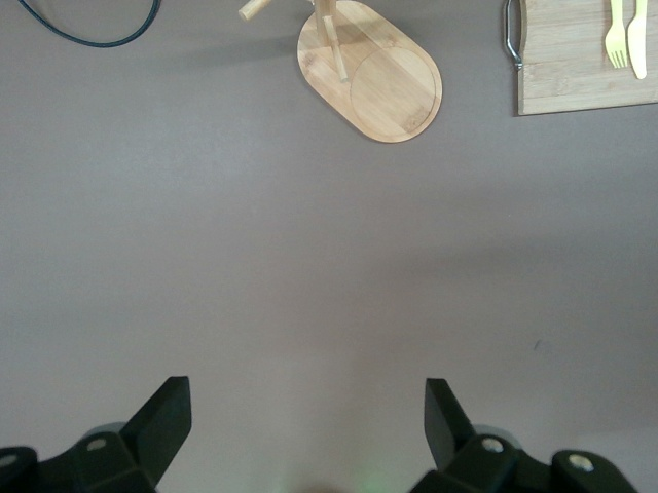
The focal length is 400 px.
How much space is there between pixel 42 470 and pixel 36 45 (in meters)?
0.66

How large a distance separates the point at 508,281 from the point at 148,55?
2.060 feet

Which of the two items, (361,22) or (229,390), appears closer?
(361,22)

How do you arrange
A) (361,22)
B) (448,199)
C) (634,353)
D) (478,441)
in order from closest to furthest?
(478,441)
(361,22)
(448,199)
(634,353)

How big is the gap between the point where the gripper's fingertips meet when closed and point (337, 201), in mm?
454

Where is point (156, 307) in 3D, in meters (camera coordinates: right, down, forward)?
(-0.279, 0.090, 0.631)

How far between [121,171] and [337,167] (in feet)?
1.05

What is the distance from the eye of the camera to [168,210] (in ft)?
1.97

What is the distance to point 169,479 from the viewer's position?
0.69 meters

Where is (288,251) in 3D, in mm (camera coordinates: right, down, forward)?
(-67, 0, 612)

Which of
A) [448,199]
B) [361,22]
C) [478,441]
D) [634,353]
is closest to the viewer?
[478,441]

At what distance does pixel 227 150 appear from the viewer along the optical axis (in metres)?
0.58

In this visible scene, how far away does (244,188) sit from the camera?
0.59 meters

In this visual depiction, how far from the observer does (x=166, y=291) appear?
625 mm

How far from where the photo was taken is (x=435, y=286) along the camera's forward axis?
0.62 metres

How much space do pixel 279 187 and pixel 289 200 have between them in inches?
0.98

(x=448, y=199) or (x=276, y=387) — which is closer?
(x=448, y=199)

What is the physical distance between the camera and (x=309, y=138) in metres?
0.58

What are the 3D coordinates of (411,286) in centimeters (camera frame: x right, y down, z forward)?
(12.4, 5.5, 62.3)

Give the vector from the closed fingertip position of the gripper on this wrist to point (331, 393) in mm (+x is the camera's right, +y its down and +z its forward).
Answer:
(9, 175, 496)

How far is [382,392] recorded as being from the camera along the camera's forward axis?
2.164ft

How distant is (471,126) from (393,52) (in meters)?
0.15

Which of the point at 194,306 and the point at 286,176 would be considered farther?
the point at 194,306

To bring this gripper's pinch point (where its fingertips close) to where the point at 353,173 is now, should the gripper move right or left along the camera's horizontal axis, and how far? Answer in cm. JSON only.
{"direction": "right", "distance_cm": 4.1}

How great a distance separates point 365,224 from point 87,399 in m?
0.55

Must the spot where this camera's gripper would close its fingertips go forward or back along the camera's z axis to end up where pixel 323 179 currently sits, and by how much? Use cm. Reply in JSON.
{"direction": "forward", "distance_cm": 42.6}

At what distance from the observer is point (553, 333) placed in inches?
25.08
